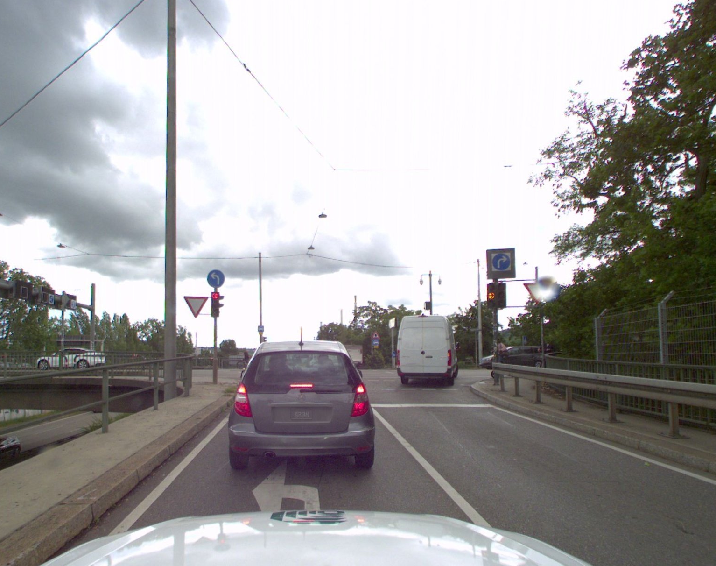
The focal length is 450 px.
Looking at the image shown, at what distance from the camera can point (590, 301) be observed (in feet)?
50.2

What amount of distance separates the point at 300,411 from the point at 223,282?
1113 cm

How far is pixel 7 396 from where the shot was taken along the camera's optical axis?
16.2m

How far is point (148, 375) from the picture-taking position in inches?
597

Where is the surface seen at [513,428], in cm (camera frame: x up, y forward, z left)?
(-255, 811, -268)

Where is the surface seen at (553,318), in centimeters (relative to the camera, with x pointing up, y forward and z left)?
(-129, 1647, -657)

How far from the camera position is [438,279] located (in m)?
30.5

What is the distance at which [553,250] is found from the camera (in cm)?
2168

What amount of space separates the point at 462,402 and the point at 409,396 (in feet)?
5.53

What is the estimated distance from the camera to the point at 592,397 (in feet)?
34.3

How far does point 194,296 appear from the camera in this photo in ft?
48.4

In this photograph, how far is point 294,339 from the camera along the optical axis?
6166 mm

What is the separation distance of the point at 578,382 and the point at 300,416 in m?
6.43

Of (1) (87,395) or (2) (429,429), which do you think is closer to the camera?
(2) (429,429)

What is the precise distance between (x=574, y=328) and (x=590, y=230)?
213 inches

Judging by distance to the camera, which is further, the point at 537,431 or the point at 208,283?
the point at 208,283

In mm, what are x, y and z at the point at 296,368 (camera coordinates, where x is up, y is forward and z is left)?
(-1425, 7449, 1063)

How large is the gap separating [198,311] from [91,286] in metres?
31.0

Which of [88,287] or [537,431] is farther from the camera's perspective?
[88,287]

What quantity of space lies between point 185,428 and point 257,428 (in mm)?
2414

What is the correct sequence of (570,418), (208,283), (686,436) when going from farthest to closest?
(208,283)
(570,418)
(686,436)

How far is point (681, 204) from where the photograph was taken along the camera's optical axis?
1150cm

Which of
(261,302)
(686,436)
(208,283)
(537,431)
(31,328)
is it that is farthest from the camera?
(31,328)
